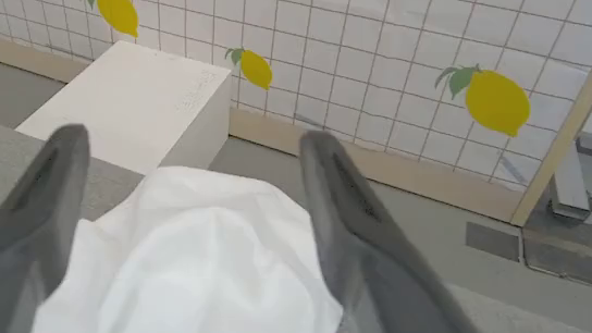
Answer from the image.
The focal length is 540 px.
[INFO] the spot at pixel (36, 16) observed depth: 0.907 m
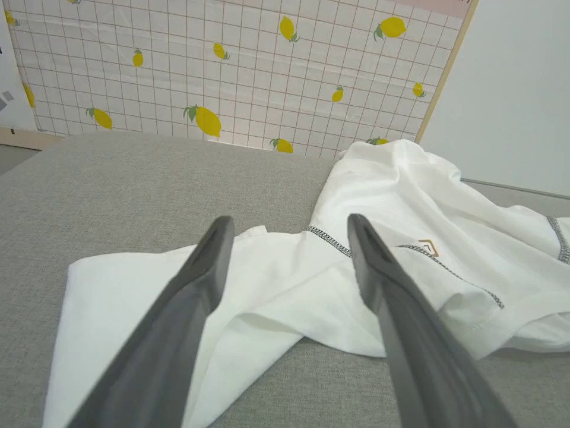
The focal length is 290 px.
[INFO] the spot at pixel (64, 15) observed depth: 0.733 m
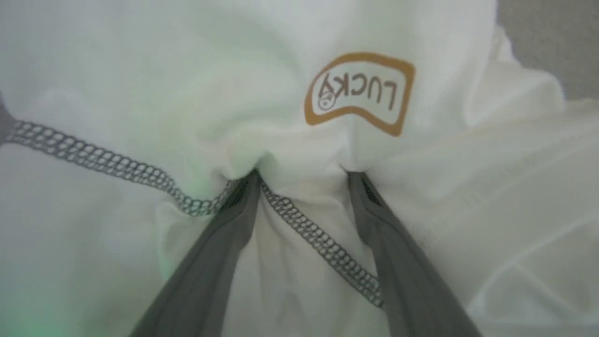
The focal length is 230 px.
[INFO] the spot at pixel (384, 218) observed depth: 0.078 m
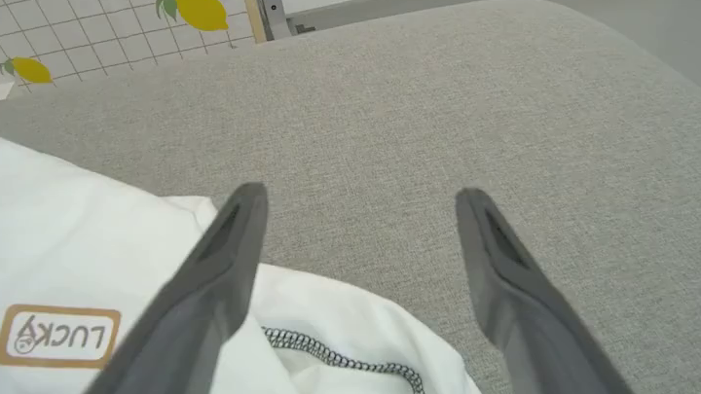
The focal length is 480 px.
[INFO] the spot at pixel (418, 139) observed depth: 0.309 m
